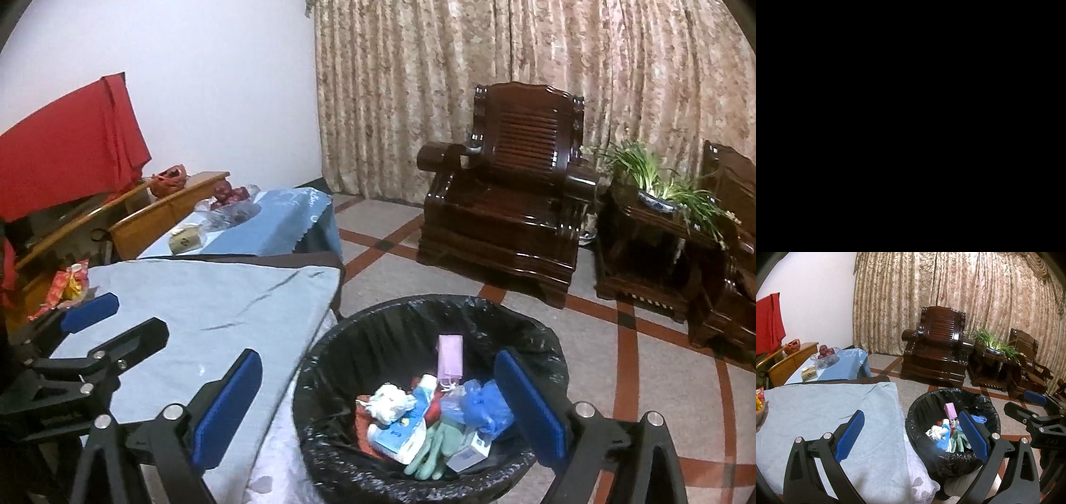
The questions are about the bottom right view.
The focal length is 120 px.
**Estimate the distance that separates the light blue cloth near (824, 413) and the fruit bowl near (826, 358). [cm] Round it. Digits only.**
47

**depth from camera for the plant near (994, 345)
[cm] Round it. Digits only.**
131

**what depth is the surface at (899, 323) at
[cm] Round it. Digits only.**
204

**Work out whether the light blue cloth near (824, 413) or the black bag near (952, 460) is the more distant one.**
light blue cloth

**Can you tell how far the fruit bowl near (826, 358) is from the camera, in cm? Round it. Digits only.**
66

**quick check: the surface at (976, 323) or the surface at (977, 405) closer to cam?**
surface at (977, 405)

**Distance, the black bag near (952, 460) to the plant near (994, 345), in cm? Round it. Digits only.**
164

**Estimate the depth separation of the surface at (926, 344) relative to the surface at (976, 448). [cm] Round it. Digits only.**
173

